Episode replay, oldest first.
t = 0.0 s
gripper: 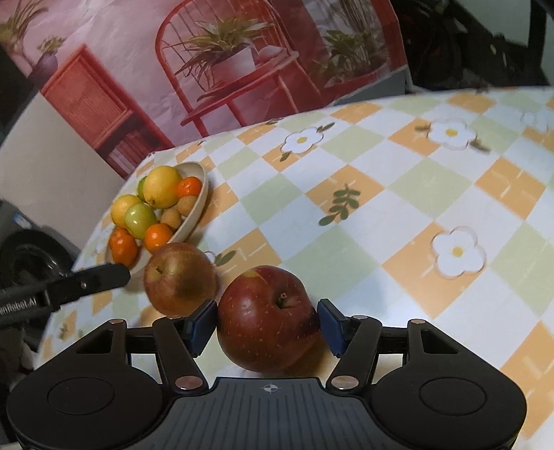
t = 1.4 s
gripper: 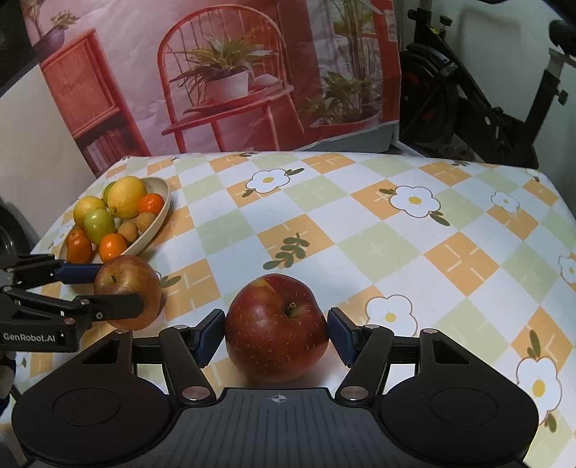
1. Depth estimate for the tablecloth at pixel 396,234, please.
23.2 cm.
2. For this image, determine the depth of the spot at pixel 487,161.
I'd say 78.7 cm.
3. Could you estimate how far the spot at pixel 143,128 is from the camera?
Depth: 71.2 cm.
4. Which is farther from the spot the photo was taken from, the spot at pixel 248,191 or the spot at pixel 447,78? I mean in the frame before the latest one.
The spot at pixel 447,78 is further.
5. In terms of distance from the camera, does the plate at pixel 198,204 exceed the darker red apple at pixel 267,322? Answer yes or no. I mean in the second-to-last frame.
Yes
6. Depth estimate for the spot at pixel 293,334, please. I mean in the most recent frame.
About 11.7 cm.
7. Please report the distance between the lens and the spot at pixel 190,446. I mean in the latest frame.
Maybe 3.9 cm.
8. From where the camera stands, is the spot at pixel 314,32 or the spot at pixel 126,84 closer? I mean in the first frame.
Going with the spot at pixel 126,84.
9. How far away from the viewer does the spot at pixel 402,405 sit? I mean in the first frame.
4.4 cm.
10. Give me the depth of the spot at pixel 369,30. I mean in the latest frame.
About 71.2 cm.
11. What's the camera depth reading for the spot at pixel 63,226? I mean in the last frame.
41.2 cm from the camera.
